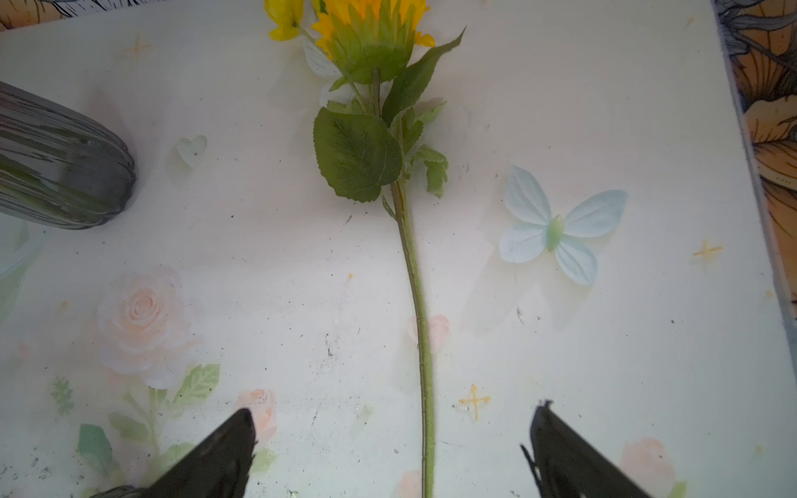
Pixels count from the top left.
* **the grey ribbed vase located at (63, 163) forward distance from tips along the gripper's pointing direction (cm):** 18
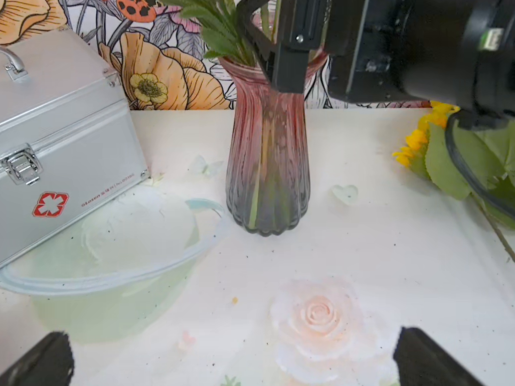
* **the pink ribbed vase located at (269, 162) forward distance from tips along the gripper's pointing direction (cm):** 23
